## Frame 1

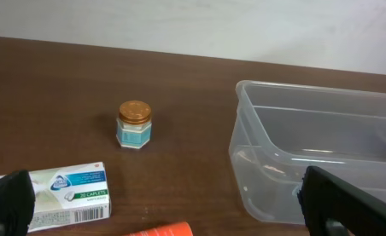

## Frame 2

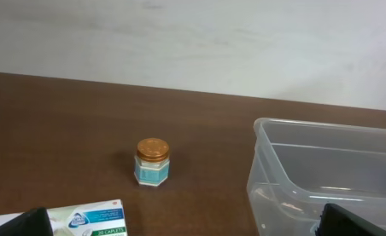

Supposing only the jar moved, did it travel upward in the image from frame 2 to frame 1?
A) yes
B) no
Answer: A
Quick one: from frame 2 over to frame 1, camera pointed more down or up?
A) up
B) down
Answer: B
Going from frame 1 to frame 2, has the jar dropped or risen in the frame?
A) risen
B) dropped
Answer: B
